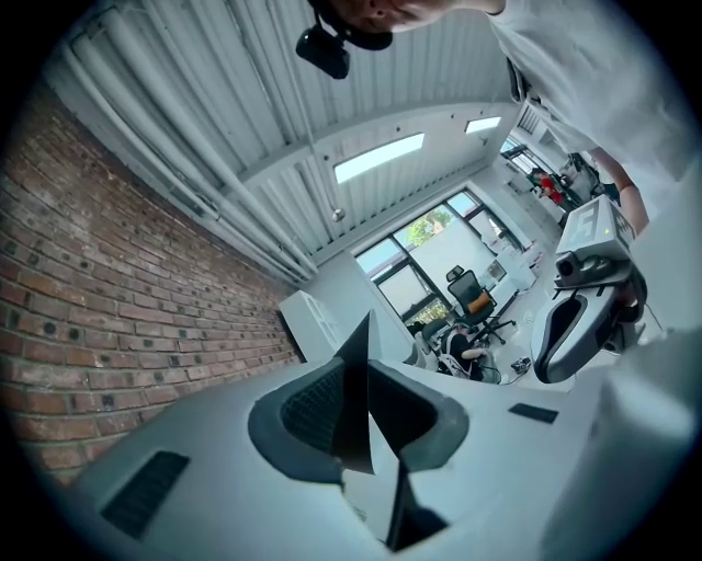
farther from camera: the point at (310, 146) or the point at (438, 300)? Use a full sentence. Looking at the point at (310, 146) and the point at (438, 300), the one further back is the point at (438, 300).
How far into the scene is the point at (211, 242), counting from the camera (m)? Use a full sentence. The camera sees the point at (211, 242) at a depth of 1.07 m.
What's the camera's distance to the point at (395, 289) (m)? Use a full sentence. In this image, the depth of the point at (395, 289) is roughly 3.14 m.
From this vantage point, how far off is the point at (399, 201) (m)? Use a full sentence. In this image, the depth of the point at (399, 201) is roughly 3.19 m.
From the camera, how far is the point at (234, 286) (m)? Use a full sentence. From the viewpoint of this photo, the point at (234, 286) is 1.09 m away.
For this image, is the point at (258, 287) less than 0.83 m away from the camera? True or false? False.
